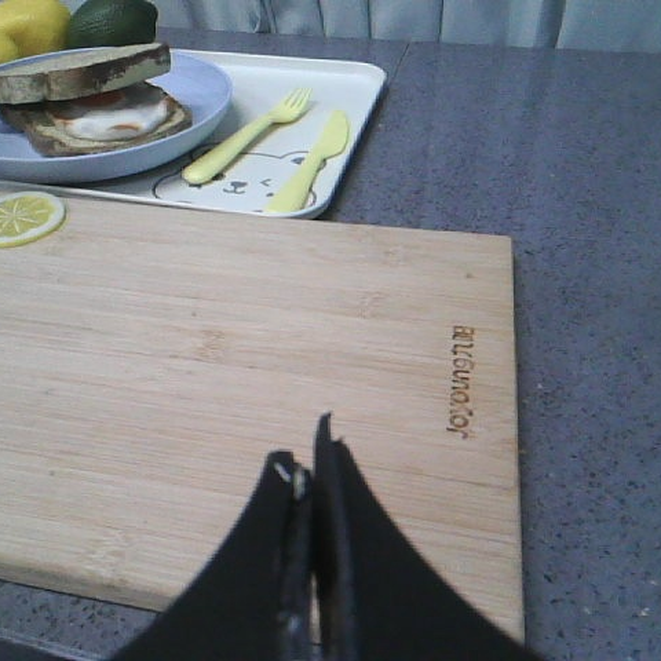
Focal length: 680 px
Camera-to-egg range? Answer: Approximately 46.9 cm.
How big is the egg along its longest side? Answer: Estimated 7.6 cm.
